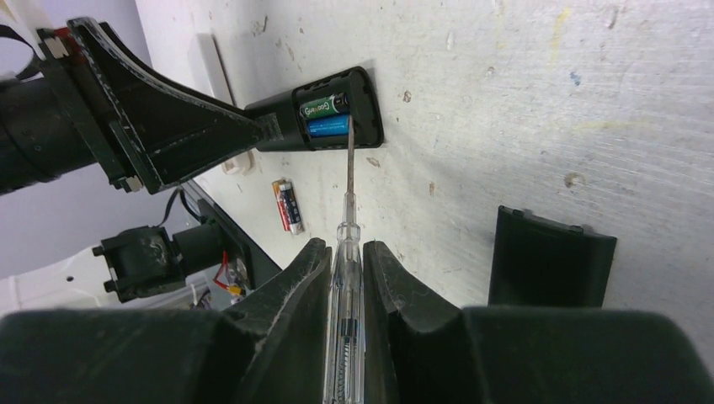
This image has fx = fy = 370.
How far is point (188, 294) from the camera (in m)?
0.80
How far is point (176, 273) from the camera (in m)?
0.48
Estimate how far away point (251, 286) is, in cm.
48.1
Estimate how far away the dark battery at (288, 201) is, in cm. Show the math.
Actual size ≈ 4.3 cm
Endpoints: (283, 182), (297, 233)
Size in pixels = √((297 − 283)² + (233 − 182)²) = 53 px
Distance from the camera = focal length × actual size / size in pixels = 370 × 4.3 / 53 = 30.0 cm
